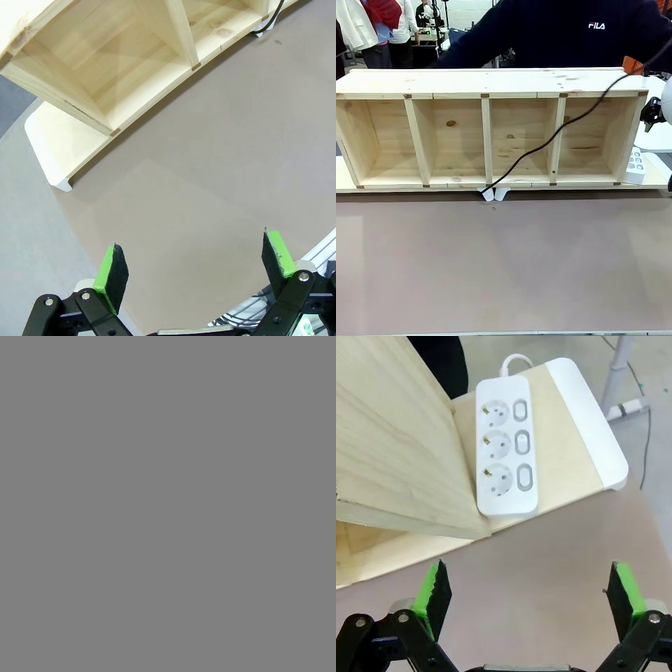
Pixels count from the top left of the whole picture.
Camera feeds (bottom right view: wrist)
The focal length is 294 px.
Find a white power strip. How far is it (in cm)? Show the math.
Position in the image: (507, 444)
Endpoints: (475, 448), (534, 445)
Size in the image = sqrt((534 - 475)^2 + (448 - 445)^2) = 59 px
Physical size ≈ 7.2 cm
Depth = focal length * physical size / size in the image = 294 * 7.2 / 59 = 35.9 cm
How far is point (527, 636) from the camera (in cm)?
37.4
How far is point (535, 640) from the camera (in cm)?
37.1
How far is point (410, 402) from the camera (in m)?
0.221
